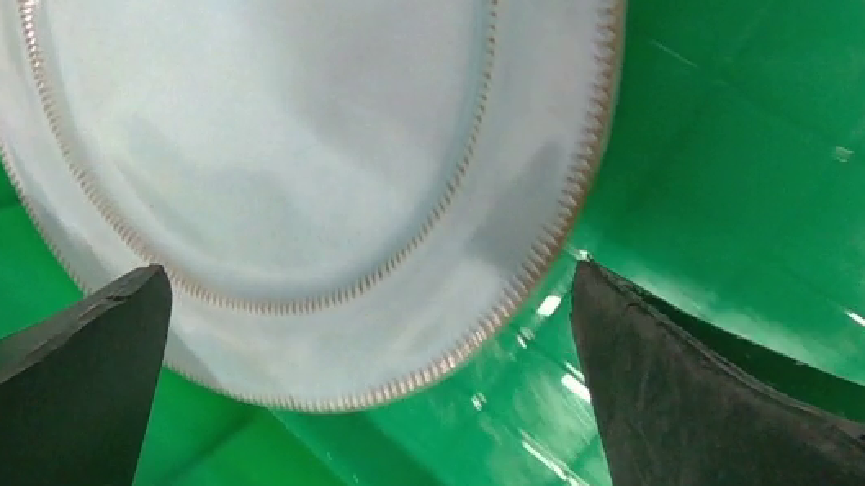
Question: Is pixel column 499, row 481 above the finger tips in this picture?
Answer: no

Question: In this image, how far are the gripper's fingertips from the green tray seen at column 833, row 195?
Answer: 94 millimeters

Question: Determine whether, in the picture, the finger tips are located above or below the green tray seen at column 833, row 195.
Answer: below

